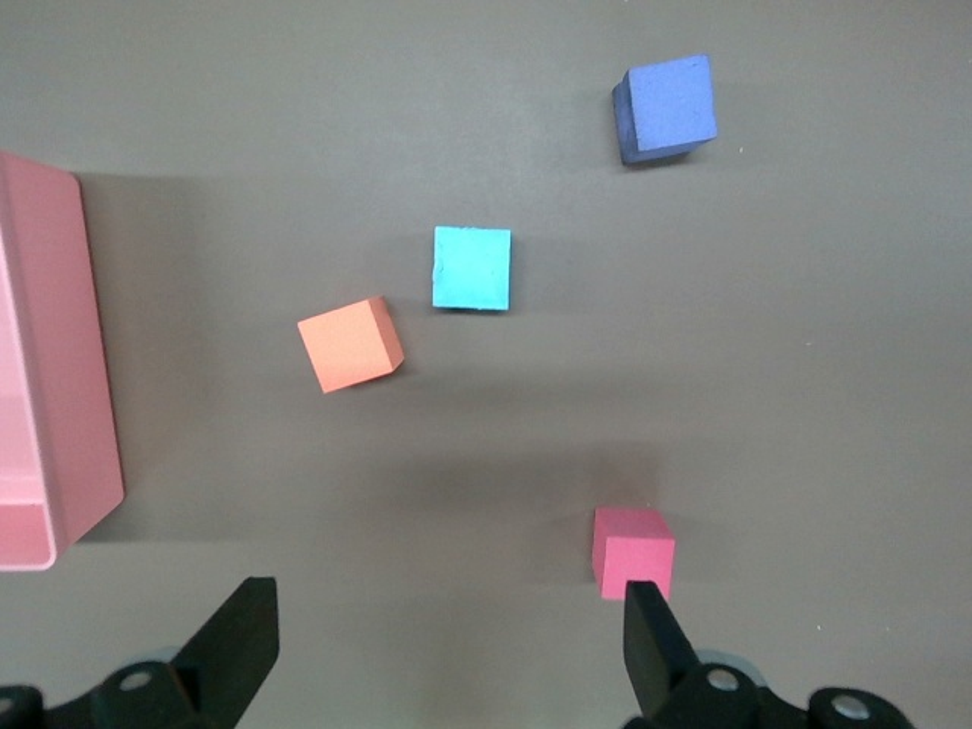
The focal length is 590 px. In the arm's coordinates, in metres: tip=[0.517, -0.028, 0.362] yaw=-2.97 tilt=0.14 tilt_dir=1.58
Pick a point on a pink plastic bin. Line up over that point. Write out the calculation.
Pink plastic bin: at (58, 447)
Where the gripper would land: (487, 348)
Offset right in the picture ≈ -0.335 m
Offset up in the picture ≈ -0.056 m
Picture right, in the arm's axes = (cos(yaw), sin(yaw)) = (cos(-2.97), sin(-2.97)) = (-0.985, -0.171)
Picture up, in the arm's axes = (-sin(yaw), cos(yaw)) = (0.171, -0.985)
Move = offset right × picture right + offset up × picture up = -0.335 × (-0.985, -0.171) + (-0.056) × (0.171, -0.985) = (0.320, 0.112) m
Goal = tip + move = (0.517, -0.028) + (0.320, 0.112) = (0.837, 0.084) m
Distance to move = √(0.320² + 0.112²) = 0.339 m
Lined up already (within 0.02 m)? 0.339 ≥ 0.02, so no
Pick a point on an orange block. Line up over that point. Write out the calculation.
Orange block: at (353, 342)
Where the gripper would land: (487, 348)
Offset right in the picture ≈ -0.103 m
Offset up in the picture ≈ 0.019 m
Picture right, in the arm's axes = (cos(yaw), sin(yaw)) = (cos(-2.97), sin(-2.97)) = (-0.985, -0.171)
Picture up, in the arm's axes = (-sin(yaw), cos(yaw)) = (0.171, -0.985)
Move = offset right × picture right + offset up × picture up = -0.103 × (-0.985, -0.171) + 0.019 × (0.171, -0.985) = (0.105, -0.001) m
Goal = tip + move = (0.517, -0.028) + (0.105, -0.001) = (0.622, -0.029) m
Distance to move = √(0.105² + (-0.001)²) = 0.105 m
Lined up already (within 0.02 m)? 0.105 ≥ 0.02, so no
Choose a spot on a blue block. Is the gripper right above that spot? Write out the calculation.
Blue block: at (662, 99)
Where the gripper would land: (487, 348)
Offset right in the picture ≈ 0.133 m
Offset up in the picture ≈ 0.191 m
Picture right, in the arm's axes = (cos(yaw), sin(yaw)) = (cos(-2.97), sin(-2.97)) = (-0.985, -0.171)
Picture up, in the arm's axes = (-sin(yaw), cos(yaw)) = (0.171, -0.985)
Move = offset right × picture right + offset up × picture up = 0.133 × (-0.985, -0.171) + 0.191 × (0.171, -0.985) = (-0.098, -0.211) m
Goal = tip + move = (0.517, -0.028) + (-0.098, -0.211) = (0.419, -0.239) m
Distance to move = √((-0.098)² + (-0.211)²) = 0.233 m
Lined up (within 0.02 m)? 0.233 ≥ 0.02, so no
